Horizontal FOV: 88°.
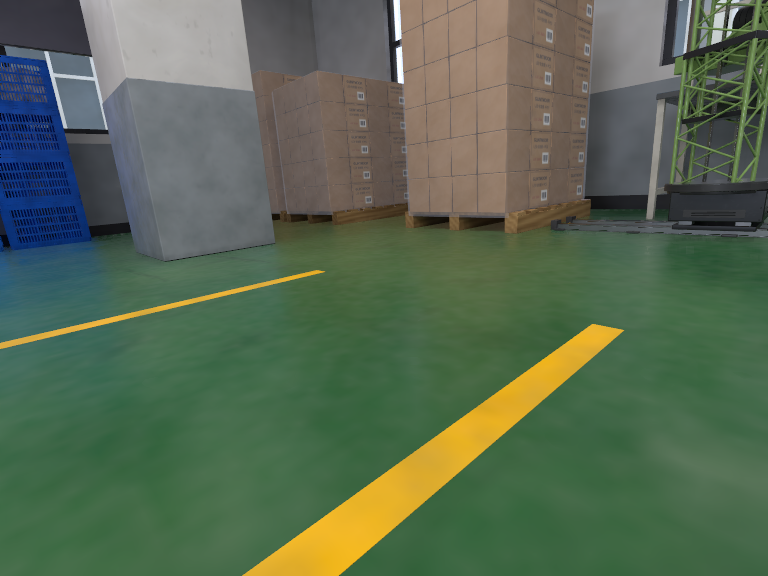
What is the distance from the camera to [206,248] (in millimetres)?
2515

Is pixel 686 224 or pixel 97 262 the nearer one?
pixel 686 224

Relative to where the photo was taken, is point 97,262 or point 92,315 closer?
point 92,315

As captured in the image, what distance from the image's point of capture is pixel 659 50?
3102 mm

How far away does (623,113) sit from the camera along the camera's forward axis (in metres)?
3.367

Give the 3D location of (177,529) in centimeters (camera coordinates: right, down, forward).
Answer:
(-23.7, 27.7, 45.7)

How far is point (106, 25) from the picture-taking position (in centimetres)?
217.1

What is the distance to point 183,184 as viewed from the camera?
7.785 ft

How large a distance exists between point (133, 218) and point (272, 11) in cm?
440.0

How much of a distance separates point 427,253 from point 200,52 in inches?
70.68

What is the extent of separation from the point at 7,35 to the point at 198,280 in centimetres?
423.0

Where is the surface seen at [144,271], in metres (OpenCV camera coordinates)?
(-1.267, -0.087, 2.108)

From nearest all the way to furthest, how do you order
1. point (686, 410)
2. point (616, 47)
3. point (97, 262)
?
point (686, 410) < point (97, 262) < point (616, 47)

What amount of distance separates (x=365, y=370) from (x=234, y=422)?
26.5 centimetres

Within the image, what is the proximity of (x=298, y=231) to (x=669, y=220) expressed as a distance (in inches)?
106.04

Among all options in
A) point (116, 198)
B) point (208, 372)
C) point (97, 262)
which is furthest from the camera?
point (116, 198)

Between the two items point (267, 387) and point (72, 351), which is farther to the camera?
point (72, 351)

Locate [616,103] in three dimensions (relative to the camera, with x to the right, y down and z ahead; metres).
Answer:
(1.976, -1.568, 3.387)

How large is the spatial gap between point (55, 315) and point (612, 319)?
5.750 feet

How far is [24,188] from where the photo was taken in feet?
11.899

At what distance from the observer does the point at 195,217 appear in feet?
8.020

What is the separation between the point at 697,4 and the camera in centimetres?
188.5

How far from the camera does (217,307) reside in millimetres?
1342
